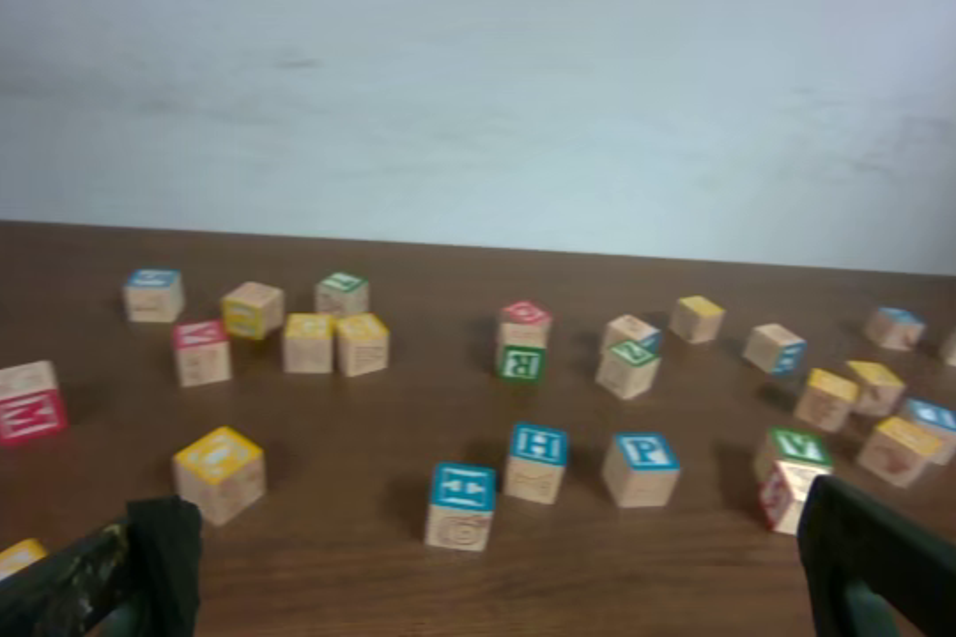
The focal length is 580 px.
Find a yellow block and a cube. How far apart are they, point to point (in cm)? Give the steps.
Yellow block: pixel (223, 452), depth ≈ 29.0 cm
Cube: pixel (23, 404), depth ≈ 30.9 cm
Difference in the image plane ≈ 12.0 cm
Depth difference = 30.9 − 29.0 = 1.9 cm
Straight-line distance = √(difference in the image plane² + depth difference²) = √(12.0² + 1.9²) = 12.1 cm
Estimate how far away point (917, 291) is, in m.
0.724
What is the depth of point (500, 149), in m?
0.593
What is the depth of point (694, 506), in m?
0.345
